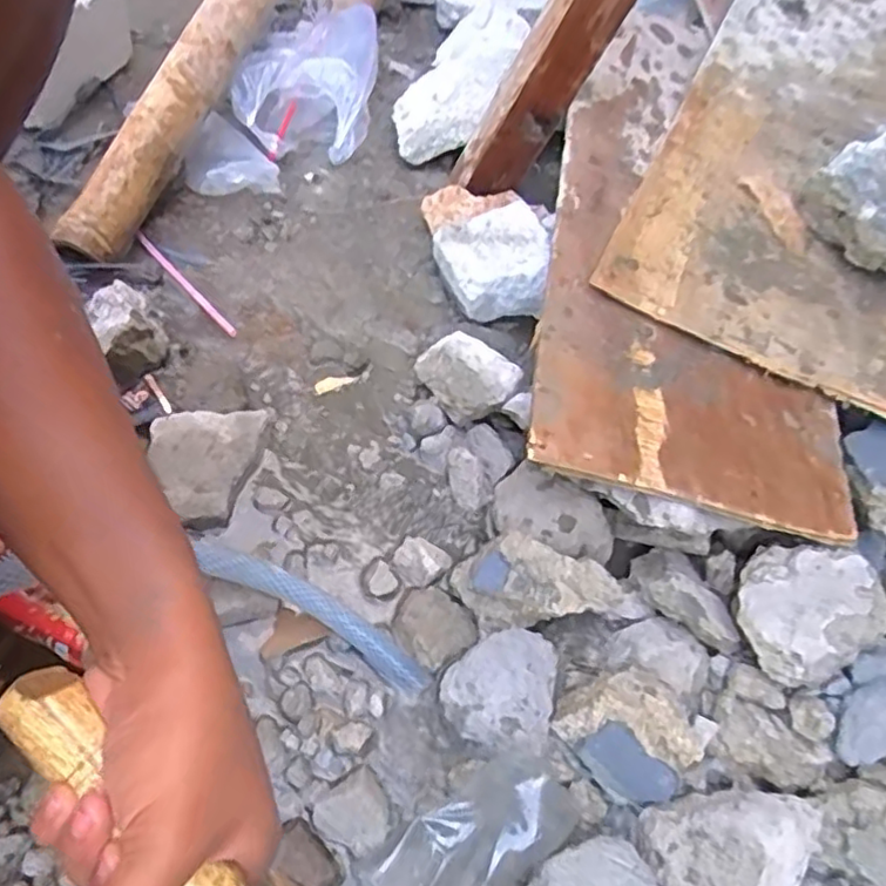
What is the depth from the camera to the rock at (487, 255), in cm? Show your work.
Edges: (485, 196), (485, 324)
Real size across the line of sight ≈ 12.6 cm
Size in the image = 324 − 196 = 128 px
Focal length ≈ 720 px
Depth = focal length × real size ÷ size in the image = 720 × 12.6 ÷ 128 = 70.9 cm
